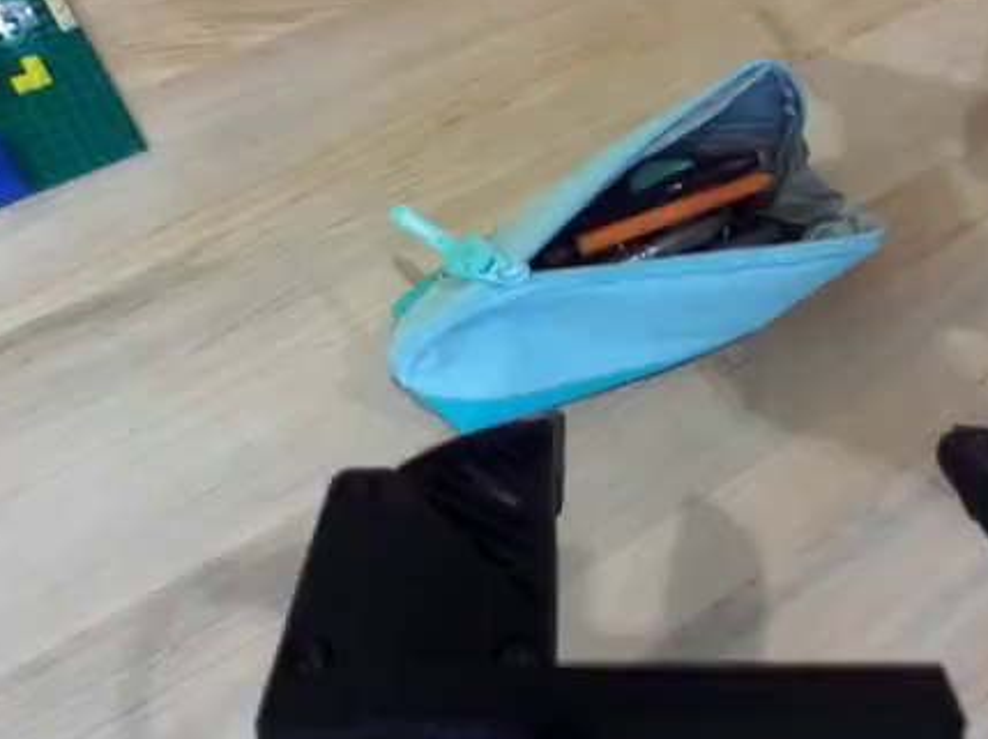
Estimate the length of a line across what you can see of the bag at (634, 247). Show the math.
True size: about 23.1 cm
Edge pixels: (389, 349), (815, 172)
Size in pixels = sqrt((815 - 389)^2 + (349 - 172)^2) = 461 px
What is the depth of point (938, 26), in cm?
52.8
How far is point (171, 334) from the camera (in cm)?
39.4
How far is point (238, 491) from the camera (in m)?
0.381
